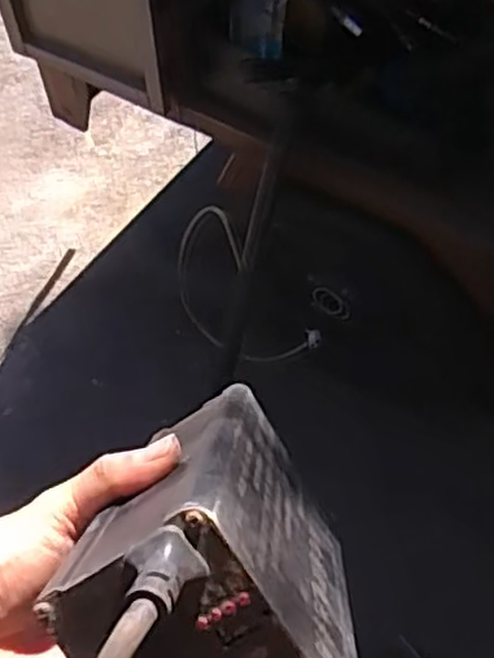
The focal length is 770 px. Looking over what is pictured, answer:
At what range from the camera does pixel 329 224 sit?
129.5 cm

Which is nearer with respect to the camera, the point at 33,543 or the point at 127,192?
the point at 33,543

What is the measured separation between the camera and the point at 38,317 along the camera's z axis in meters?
1.614

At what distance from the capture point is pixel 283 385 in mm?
1648

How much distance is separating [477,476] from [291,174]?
766 mm

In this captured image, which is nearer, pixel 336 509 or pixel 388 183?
pixel 388 183

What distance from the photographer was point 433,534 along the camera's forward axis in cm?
157.2

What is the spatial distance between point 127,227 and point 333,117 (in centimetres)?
72.1

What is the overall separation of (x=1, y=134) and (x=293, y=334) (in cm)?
90.6

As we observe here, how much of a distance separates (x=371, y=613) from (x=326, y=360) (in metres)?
0.528

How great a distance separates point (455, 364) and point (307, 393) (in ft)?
1.042

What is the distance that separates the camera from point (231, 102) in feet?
4.037

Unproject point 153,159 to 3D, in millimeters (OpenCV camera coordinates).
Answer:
(-224, -406, 1868)

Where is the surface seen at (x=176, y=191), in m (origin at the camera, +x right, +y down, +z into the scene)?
(-0.162, -0.319, 1.799)

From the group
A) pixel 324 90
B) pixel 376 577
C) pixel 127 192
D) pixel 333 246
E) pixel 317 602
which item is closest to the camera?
pixel 317 602

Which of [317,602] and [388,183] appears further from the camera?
[388,183]

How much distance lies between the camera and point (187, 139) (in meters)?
1.916

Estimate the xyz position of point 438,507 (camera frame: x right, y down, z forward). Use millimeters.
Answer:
(402, 374, 1591)

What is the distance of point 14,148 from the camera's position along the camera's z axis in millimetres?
1861

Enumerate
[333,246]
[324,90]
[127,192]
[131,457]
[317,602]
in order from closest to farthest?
[317,602], [131,457], [324,90], [333,246], [127,192]

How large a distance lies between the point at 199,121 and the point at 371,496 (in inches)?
33.70

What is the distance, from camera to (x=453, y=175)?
3.787ft

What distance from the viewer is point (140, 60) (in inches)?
48.07
